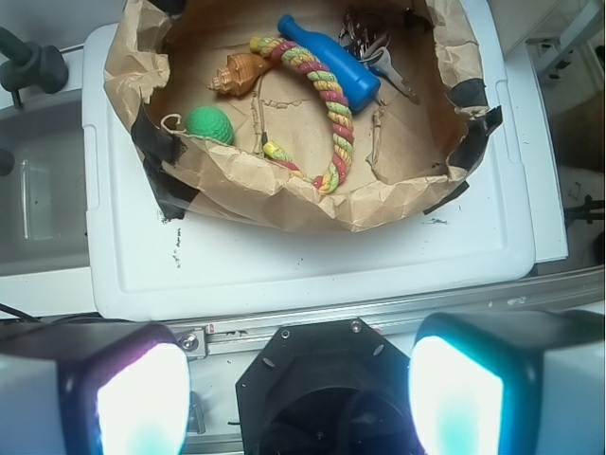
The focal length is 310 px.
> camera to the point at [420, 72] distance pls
28.1cm
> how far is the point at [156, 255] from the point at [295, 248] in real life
13.1cm
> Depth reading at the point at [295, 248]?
29.1cm
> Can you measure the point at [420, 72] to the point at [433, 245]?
16.1cm
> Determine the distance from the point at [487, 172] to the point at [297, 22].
23.8cm
